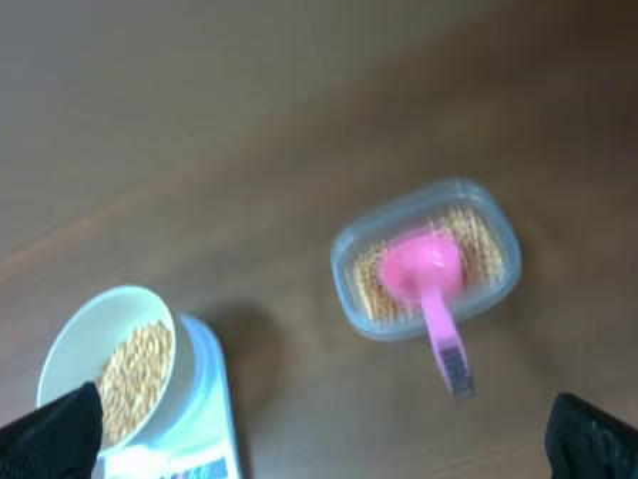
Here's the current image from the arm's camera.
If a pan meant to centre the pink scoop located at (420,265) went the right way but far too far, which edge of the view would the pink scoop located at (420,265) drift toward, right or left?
Left.
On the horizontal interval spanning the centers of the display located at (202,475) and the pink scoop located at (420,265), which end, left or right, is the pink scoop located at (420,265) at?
Right.
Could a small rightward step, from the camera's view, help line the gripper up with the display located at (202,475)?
No.
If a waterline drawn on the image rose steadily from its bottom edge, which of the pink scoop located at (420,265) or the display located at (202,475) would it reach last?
The pink scoop.
